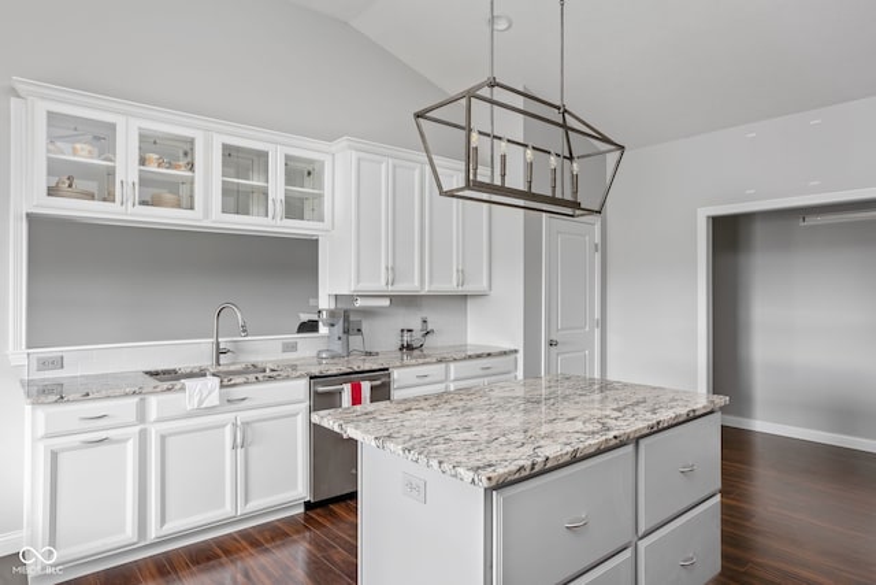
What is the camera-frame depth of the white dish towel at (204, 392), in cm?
285.7
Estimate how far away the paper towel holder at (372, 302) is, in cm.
405.5
